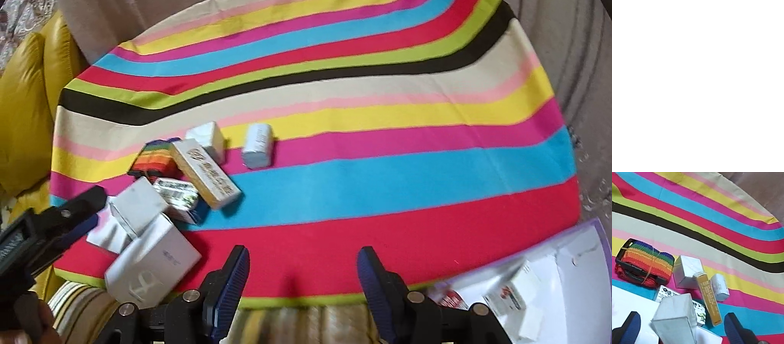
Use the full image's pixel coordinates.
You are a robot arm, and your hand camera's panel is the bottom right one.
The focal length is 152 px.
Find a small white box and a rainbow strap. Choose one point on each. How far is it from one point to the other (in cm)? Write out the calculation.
Small white box: pixel (688, 271), depth ≈ 23.1 cm
Rainbow strap: pixel (644, 266), depth ≈ 19.4 cm
Gap across the image ≈ 5.9 cm
Depth gap = 23.1 - 19.4 = 3.7 cm
Total distance = sqrt(gap across the image^2 + depth gap^2) = sqrt(5.9^2 + 3.7^2) = 7.0 cm
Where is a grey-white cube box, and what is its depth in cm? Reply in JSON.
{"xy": [676, 324], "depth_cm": 13.3}
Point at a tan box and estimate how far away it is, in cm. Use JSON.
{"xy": [709, 300], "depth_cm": 20.4}
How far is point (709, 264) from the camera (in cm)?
33.2
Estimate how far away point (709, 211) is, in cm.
50.7
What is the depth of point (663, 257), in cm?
22.1
